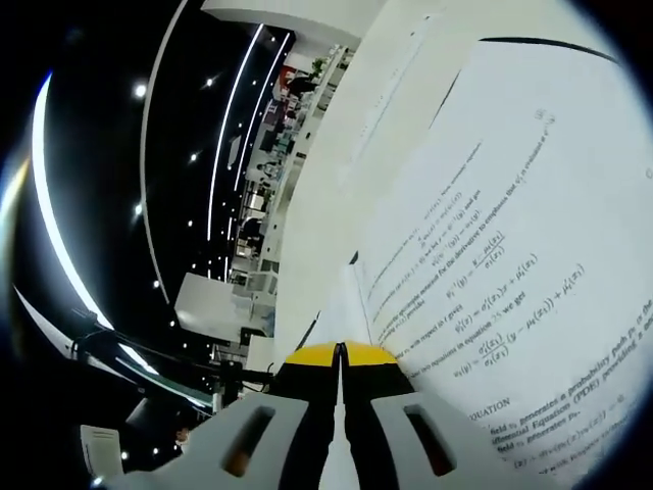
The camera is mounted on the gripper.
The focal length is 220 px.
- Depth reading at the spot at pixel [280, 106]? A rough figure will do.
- 386 cm.
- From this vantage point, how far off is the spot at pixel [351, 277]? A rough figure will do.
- 16 cm.
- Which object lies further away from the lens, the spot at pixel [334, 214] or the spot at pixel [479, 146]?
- The spot at pixel [334, 214].
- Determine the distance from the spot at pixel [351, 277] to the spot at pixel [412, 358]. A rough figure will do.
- 9 cm.
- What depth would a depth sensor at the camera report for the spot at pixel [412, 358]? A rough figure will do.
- 8 cm.
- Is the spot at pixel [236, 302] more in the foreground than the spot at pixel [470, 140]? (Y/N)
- N.
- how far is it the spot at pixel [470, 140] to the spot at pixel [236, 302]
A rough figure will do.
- 407 cm.
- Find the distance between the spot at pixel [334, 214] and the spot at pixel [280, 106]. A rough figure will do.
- 488 cm.
